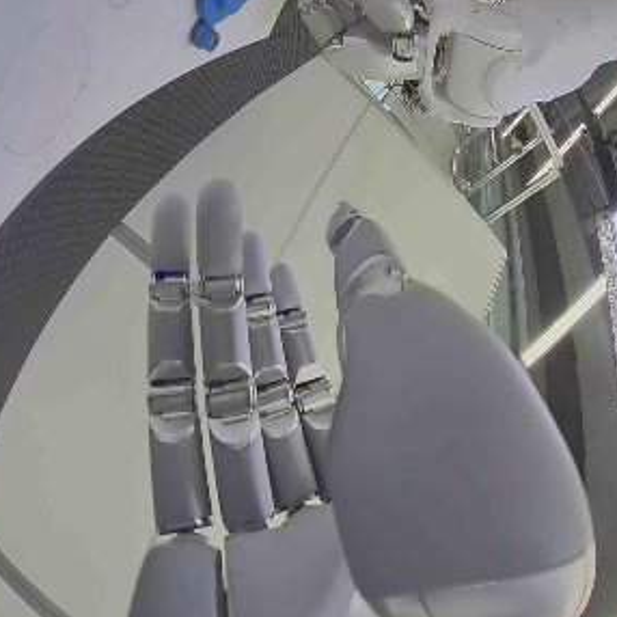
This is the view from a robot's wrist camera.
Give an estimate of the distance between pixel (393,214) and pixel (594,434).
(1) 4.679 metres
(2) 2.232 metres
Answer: (2)
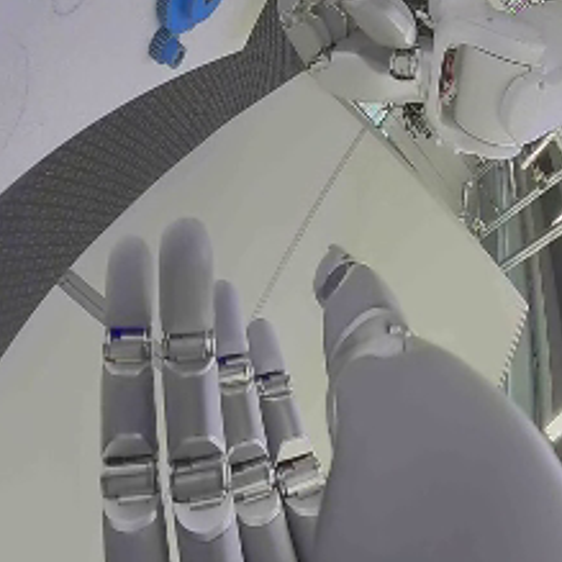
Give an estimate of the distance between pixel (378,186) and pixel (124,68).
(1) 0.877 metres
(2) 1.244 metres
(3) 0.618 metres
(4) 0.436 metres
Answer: (2)
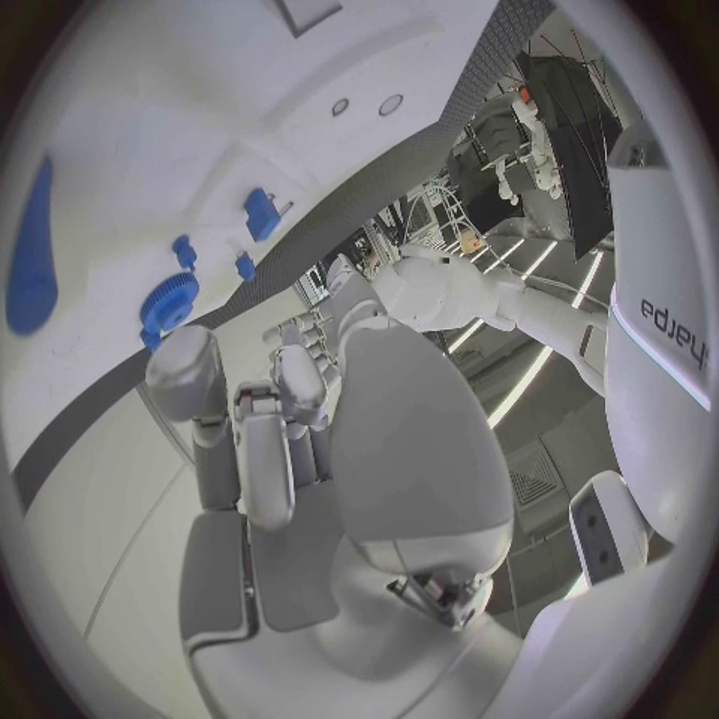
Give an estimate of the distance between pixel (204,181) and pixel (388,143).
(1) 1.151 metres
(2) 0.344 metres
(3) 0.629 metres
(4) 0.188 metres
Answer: (4)
